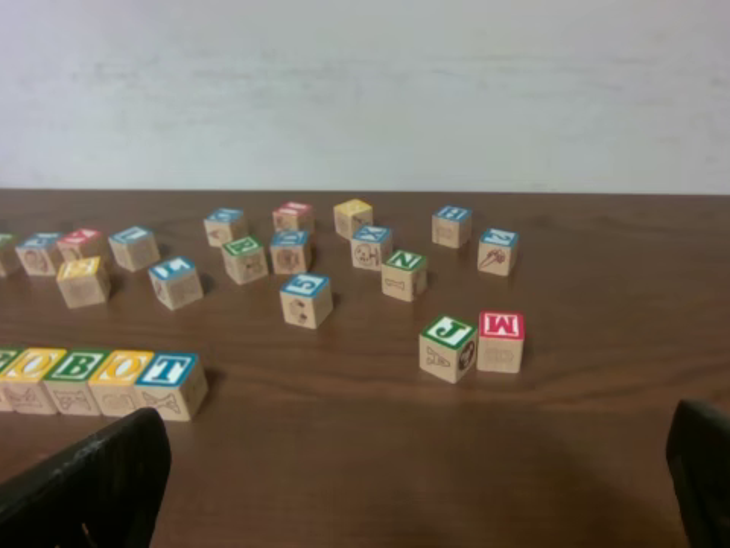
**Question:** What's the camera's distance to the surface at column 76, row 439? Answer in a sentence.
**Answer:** Its depth is about 0.321 meters.

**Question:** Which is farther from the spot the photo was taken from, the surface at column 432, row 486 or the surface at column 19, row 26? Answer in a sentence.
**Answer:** The surface at column 19, row 26 is deeper.

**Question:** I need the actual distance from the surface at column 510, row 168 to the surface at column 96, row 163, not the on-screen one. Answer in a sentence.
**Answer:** I'd say 0.527 meters.

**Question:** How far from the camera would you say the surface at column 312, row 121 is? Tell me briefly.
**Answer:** Estimated at 0.590 meters.

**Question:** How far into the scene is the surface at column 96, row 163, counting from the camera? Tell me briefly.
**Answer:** Depth: 0.666 meters.

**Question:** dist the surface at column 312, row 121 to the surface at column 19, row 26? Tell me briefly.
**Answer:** Best guess: 0.344 meters.

